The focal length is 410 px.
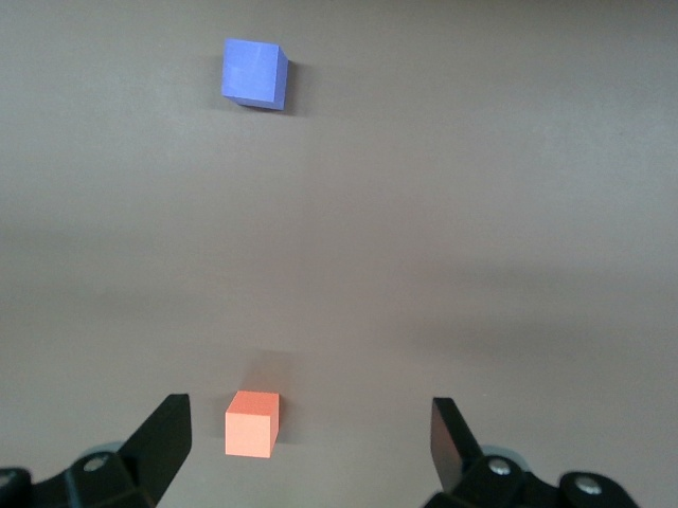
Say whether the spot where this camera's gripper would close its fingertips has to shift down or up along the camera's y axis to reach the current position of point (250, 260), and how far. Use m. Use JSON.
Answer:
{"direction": "up", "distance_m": 0.053}

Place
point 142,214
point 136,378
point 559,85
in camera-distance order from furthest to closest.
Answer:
1. point 136,378
2. point 142,214
3. point 559,85

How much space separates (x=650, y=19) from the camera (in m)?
0.48

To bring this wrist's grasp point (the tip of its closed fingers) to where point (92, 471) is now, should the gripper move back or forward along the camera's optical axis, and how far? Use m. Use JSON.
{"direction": "back", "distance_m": 0.062}

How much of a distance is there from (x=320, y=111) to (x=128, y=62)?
245mm

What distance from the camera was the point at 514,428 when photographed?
1.917 ft

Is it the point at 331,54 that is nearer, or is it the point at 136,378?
the point at 331,54

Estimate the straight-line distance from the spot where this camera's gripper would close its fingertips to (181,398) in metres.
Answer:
0.05

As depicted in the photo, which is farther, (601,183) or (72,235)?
(72,235)

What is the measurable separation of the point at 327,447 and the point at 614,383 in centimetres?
41.6

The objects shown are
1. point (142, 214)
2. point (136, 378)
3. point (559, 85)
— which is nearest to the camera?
point (559, 85)

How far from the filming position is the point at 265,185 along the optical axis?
0.53 m

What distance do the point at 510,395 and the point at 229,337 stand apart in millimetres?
403

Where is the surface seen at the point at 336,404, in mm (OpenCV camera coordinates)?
(-8, 214, 587)

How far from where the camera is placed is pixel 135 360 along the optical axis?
58.3 cm

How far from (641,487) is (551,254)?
384 millimetres

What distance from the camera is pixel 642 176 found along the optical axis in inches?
20.06

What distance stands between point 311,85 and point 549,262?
1.246ft

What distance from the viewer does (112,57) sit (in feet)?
1.65

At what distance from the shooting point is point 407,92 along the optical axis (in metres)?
0.50

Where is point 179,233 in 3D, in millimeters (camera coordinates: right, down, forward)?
(-215, -30, 543)

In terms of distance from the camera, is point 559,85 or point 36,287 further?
point 36,287

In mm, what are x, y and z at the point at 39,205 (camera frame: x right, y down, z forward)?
(-402, -66, 541)

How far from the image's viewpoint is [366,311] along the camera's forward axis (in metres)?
0.56

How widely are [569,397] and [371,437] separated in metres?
0.29

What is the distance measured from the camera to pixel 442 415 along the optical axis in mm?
133

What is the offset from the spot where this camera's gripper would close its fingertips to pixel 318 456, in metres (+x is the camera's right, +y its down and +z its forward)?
(-0.024, 0.239, 0.441)
